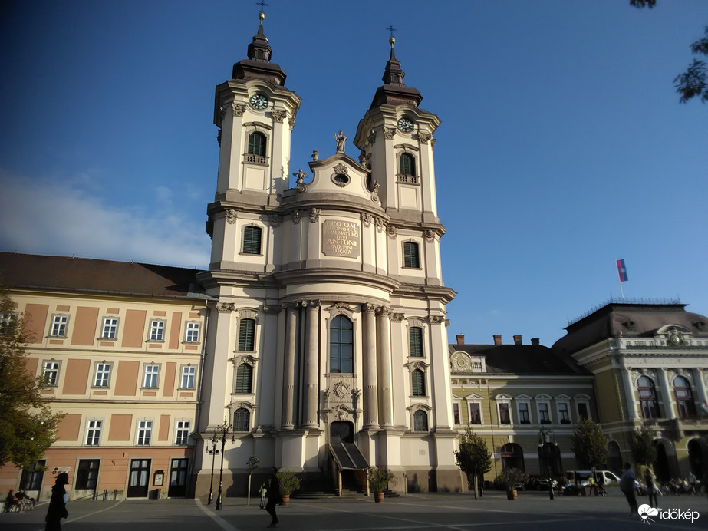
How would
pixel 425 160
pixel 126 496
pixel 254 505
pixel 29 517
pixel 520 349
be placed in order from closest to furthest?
pixel 29 517
pixel 254 505
pixel 126 496
pixel 425 160
pixel 520 349

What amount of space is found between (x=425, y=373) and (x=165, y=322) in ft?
57.8

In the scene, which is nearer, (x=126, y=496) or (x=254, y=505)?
(x=254, y=505)

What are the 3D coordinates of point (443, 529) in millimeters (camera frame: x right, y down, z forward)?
(2246, 6613, 13945)

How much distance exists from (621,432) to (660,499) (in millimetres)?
21070

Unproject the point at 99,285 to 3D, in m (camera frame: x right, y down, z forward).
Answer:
(-16.31, 1.30, 35.69)

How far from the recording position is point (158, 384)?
33844 millimetres

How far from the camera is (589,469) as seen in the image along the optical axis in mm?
44281

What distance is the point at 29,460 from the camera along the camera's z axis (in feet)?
86.6

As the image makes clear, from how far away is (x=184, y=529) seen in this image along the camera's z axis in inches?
598

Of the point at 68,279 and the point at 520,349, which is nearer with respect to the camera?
the point at 68,279

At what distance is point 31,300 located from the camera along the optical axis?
111 feet

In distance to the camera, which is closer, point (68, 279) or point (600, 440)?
point (68, 279)

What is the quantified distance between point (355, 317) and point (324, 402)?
234 inches

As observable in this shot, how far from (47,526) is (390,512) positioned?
459 inches

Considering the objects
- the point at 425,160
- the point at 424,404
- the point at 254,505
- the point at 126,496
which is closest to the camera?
the point at 254,505

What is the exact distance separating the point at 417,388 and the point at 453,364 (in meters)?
12.3

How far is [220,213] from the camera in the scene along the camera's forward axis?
38.8 meters

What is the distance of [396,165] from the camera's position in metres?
44.2

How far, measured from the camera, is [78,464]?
3128 centimetres

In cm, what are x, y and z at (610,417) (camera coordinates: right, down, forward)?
(2185, 1299, 4753)

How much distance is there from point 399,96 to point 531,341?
29.4 m

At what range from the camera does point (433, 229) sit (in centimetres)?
4247
